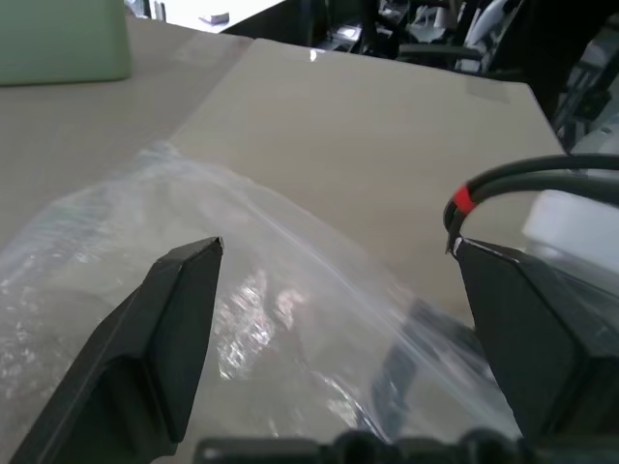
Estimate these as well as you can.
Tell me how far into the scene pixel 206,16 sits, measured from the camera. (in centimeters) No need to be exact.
102 centimeters from the camera.

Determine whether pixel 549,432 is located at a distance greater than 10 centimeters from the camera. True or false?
False

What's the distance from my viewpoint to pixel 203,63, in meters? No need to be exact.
Around 0.43 meters.

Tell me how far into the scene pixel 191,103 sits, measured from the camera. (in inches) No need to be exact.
Roughly 14 inches.

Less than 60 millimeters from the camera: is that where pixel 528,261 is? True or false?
False

